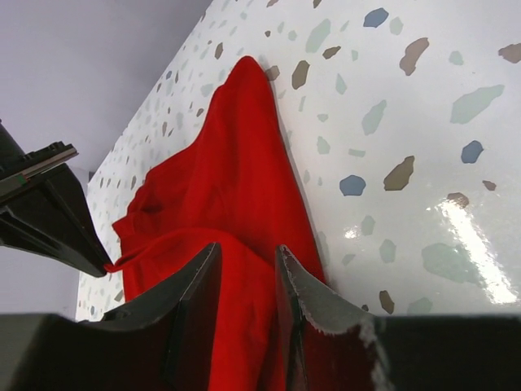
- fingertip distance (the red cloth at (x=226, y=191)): 0.09 m
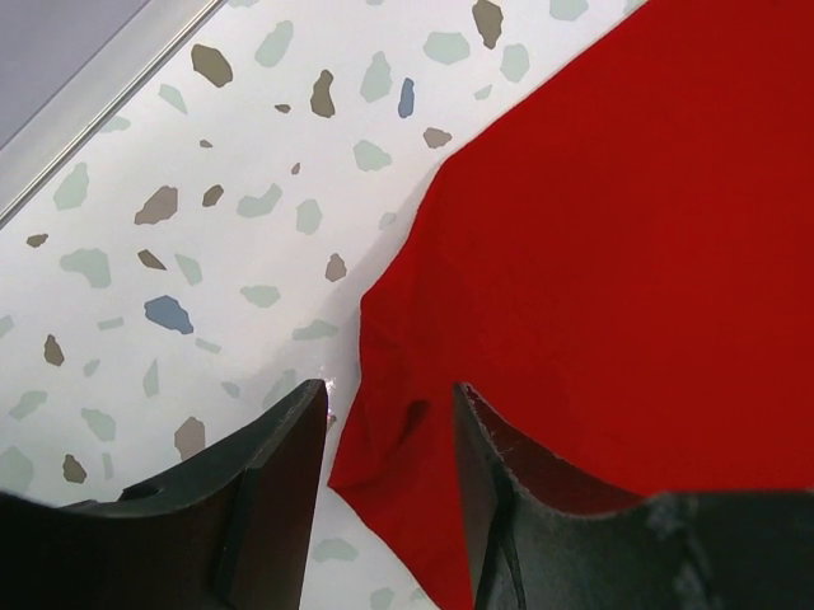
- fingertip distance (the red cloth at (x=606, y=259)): 0.11 m
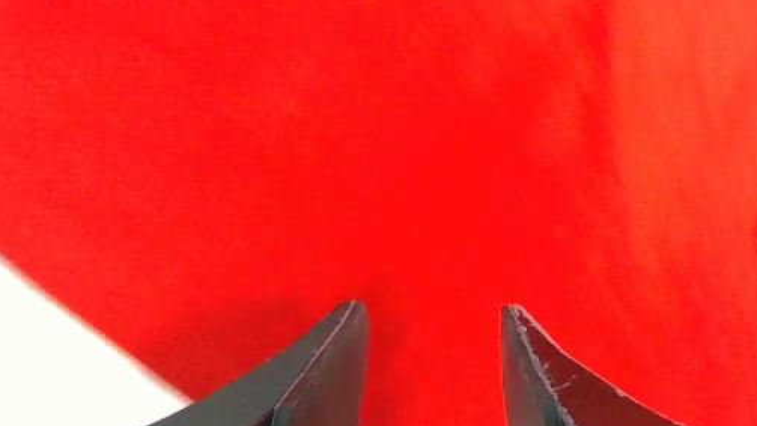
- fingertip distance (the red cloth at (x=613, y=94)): 0.10 m
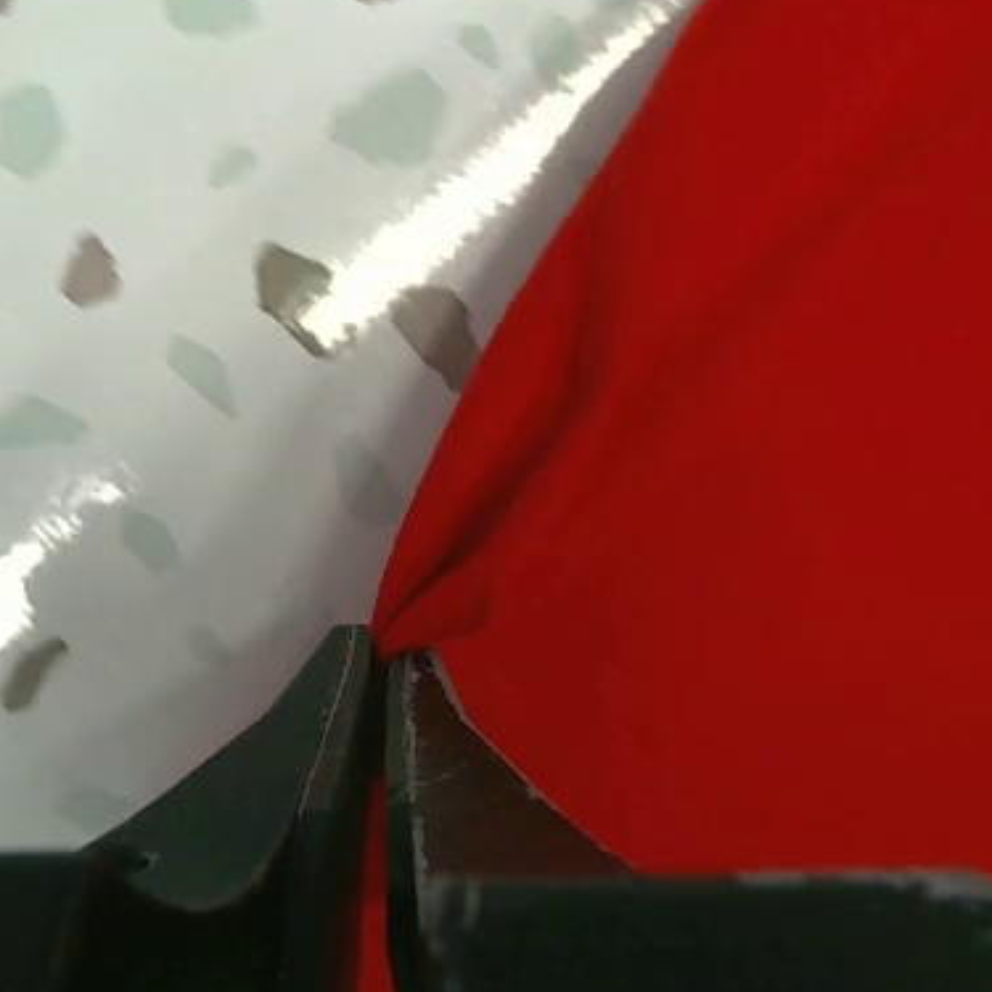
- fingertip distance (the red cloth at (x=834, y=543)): 0.09 m
